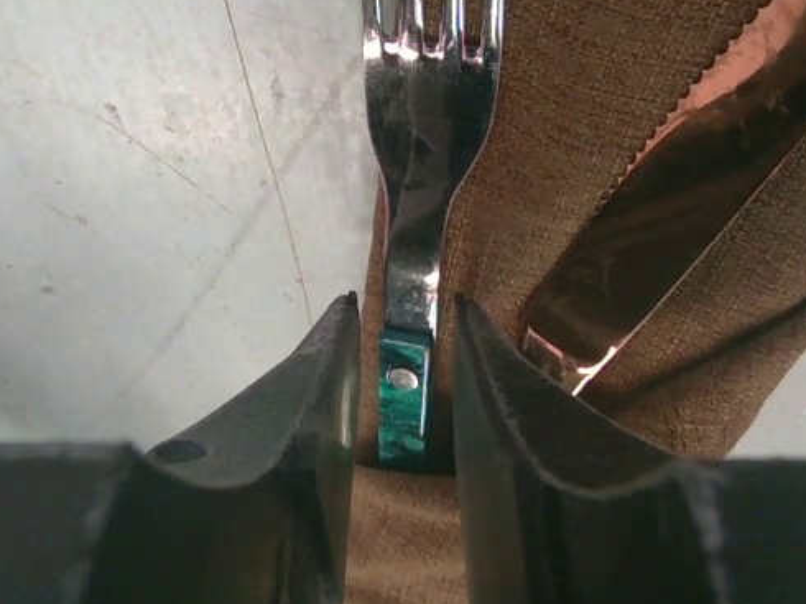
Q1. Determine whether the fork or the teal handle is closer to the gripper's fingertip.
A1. Should be the teal handle.

